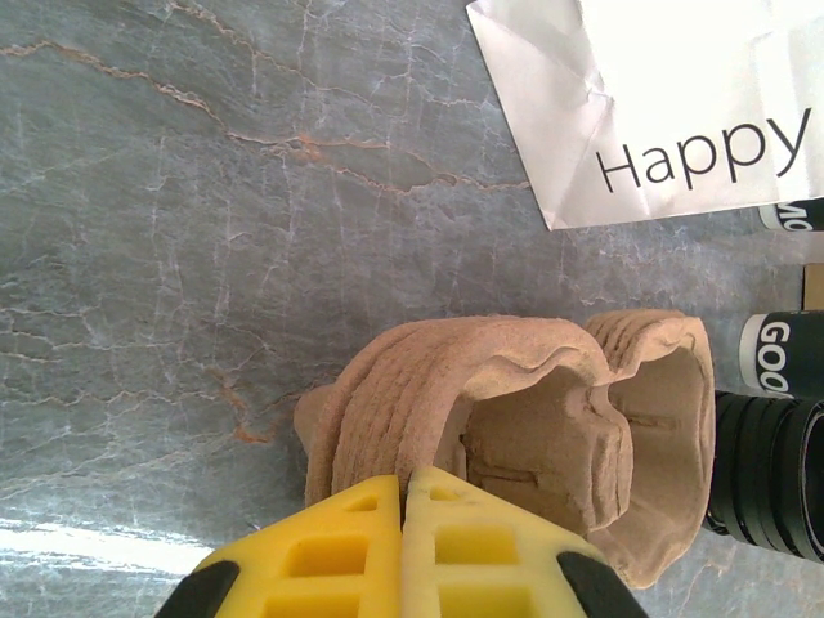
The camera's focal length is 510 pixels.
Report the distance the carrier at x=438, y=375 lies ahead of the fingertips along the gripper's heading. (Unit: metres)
0.025 m.
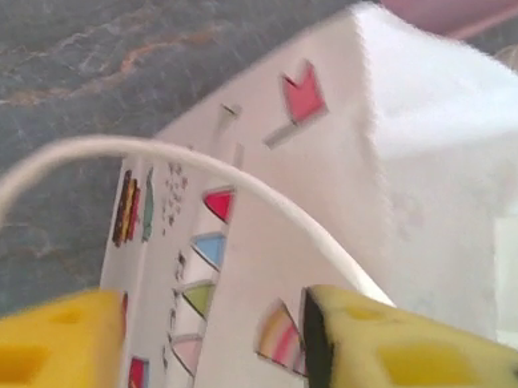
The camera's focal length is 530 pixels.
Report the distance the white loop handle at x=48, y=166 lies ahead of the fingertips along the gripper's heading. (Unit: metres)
0.222 m.
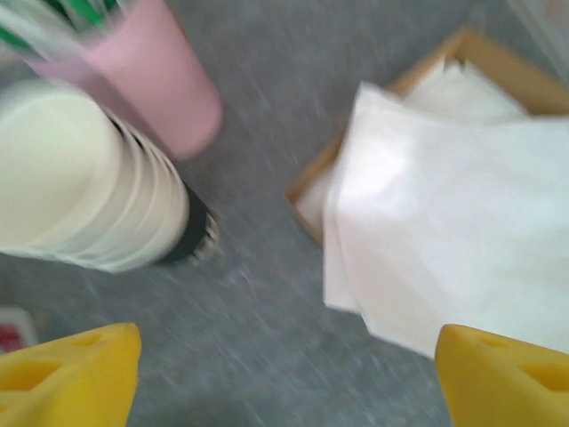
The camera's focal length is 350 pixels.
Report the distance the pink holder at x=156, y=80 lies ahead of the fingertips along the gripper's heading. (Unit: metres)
0.216 m.
